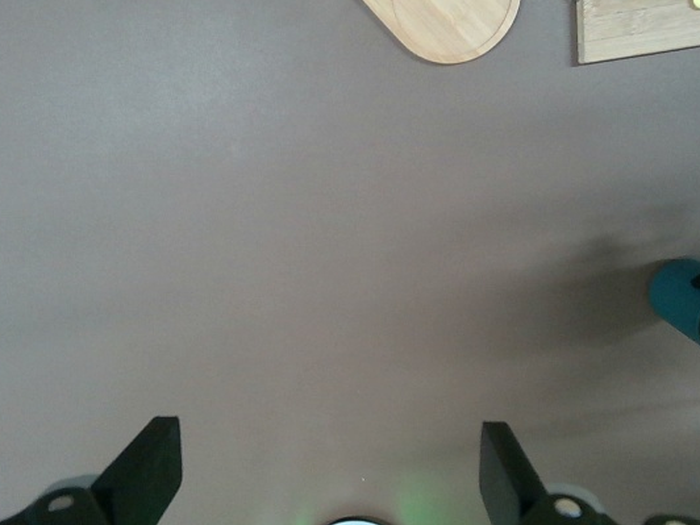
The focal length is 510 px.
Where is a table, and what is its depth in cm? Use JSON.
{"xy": [320, 461], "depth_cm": 68.7}
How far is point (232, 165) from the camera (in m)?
0.57
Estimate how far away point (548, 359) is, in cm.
63.4
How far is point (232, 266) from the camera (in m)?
0.61
